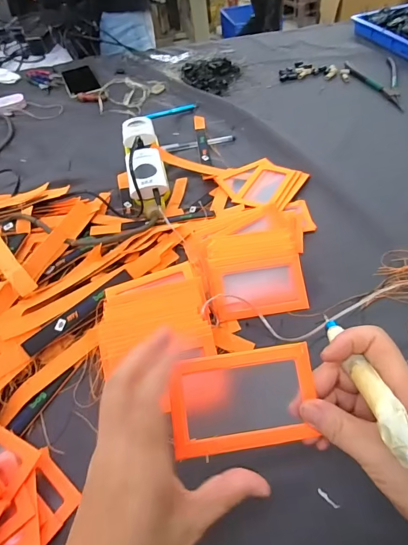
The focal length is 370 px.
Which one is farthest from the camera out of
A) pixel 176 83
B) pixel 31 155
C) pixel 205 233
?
pixel 176 83

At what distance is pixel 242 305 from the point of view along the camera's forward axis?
1.384ft

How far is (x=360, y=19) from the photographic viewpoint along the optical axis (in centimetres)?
88.4

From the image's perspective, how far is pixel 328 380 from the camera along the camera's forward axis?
274 mm

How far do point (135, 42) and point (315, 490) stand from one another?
1.09 m

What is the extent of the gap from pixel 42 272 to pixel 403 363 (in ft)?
1.31

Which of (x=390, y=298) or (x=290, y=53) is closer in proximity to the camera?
(x=390, y=298)

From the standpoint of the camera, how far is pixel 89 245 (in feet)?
1.64

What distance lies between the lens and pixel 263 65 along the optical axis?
846mm

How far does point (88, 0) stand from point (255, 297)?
3.122ft

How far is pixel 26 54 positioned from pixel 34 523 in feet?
3.72

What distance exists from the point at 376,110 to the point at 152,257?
0.53 metres

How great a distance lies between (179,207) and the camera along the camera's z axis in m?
0.56

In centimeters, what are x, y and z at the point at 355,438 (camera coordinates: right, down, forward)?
(9.7, 10.6, 24.2)

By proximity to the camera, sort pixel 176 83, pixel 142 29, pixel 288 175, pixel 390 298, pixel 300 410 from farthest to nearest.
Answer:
pixel 142 29 > pixel 176 83 > pixel 288 175 > pixel 390 298 > pixel 300 410

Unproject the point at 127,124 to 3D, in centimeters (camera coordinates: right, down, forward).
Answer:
(-13.3, -26.0, 63.2)

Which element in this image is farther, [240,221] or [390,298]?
[240,221]

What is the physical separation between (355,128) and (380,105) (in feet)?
0.30

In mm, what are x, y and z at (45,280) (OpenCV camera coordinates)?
(-196, 9, 468)

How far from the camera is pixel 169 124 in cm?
71.8

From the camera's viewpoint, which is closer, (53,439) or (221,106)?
(53,439)

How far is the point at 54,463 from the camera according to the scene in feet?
1.15

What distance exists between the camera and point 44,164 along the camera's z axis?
26.39 inches
